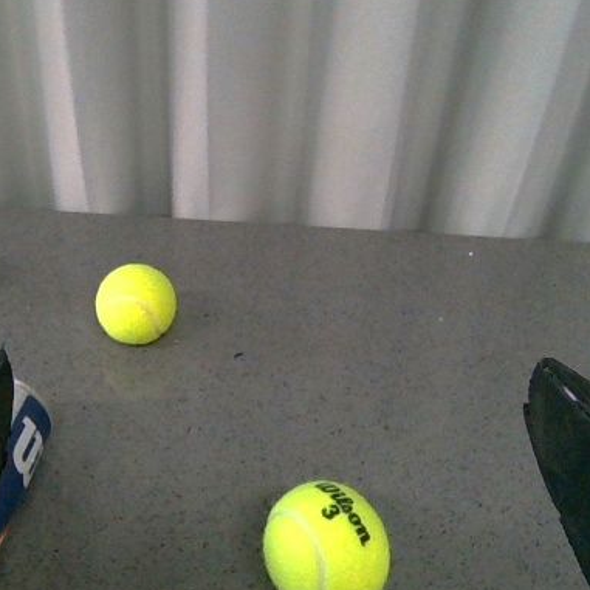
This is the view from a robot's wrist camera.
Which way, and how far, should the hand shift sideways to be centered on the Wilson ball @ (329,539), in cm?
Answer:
right: 5.1
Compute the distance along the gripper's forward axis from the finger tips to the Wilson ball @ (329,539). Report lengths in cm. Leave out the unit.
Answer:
11.1
